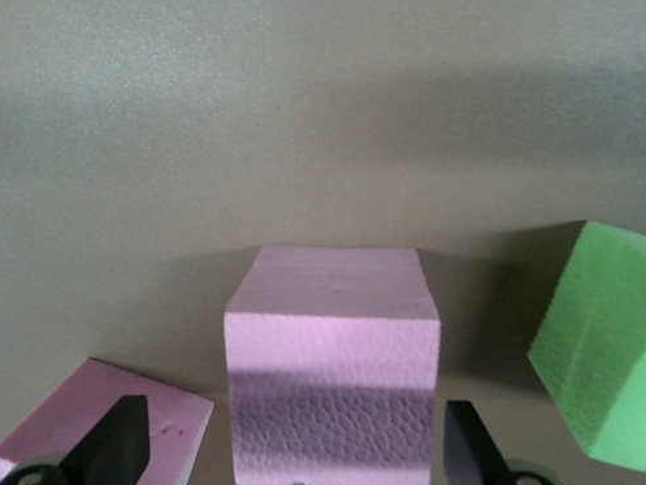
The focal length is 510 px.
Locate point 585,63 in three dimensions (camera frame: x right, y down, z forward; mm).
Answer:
(91, -62, 171)

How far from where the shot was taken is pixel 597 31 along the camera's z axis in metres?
0.17

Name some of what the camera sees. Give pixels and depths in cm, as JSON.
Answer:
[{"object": "straddled block", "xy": [330, 367], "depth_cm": 14.3}]

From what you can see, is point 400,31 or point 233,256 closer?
point 400,31

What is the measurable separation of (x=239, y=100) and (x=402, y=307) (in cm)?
9.7

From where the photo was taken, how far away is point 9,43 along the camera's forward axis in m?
0.19

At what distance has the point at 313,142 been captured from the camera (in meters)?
0.19

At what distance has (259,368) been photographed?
145 millimetres

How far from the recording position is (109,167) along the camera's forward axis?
0.644ft

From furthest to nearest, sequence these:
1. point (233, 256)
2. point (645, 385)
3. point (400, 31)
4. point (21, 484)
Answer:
point (233, 256) > point (400, 31) > point (645, 385) > point (21, 484)

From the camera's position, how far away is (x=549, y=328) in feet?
0.63

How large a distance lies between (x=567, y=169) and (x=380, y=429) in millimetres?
115

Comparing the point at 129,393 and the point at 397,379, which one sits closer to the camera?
the point at 397,379

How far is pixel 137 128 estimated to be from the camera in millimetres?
191

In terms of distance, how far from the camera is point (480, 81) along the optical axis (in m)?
0.18

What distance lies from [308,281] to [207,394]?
0.306ft

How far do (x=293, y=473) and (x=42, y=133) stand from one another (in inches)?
6.14

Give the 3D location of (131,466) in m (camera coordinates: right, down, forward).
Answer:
(-0.053, 0.062, 0.141)
